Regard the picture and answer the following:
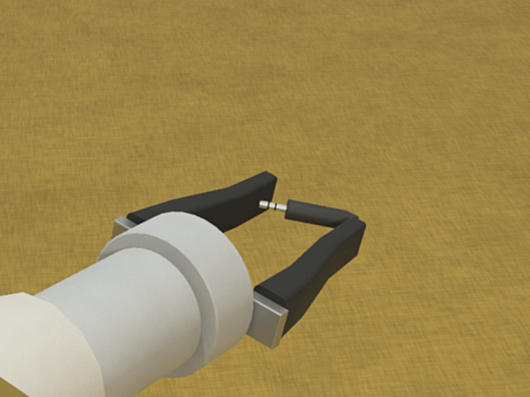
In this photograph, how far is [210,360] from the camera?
1.791ft

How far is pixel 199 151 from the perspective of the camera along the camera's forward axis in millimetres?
1189

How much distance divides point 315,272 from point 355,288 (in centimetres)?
41.7

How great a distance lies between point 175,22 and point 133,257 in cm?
96.8

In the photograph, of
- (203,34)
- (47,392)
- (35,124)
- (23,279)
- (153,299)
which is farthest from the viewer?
(203,34)

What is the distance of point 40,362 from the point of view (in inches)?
18.01

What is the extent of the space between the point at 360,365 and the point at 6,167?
40.1cm

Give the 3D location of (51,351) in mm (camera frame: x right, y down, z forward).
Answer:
(-74, 53, 463)

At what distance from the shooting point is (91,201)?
3.608ft

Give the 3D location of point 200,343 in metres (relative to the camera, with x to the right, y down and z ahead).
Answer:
(-0.026, 0.059, 0.541)

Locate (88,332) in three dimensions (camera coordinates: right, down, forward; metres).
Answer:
(-0.064, 0.049, 0.485)

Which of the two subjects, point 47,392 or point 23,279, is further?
point 23,279

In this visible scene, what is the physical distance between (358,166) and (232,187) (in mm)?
550

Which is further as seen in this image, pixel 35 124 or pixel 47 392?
pixel 35 124

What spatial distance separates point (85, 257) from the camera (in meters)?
1.02

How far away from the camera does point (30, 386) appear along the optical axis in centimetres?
45.1

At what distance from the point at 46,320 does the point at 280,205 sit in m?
0.20

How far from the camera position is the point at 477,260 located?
103.7cm

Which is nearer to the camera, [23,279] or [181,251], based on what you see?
[181,251]

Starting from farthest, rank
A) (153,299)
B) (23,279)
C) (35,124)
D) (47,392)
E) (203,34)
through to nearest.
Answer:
(203,34), (35,124), (23,279), (153,299), (47,392)

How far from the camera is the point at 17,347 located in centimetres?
45.7

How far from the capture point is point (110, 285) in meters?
0.51

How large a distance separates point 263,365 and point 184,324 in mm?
384
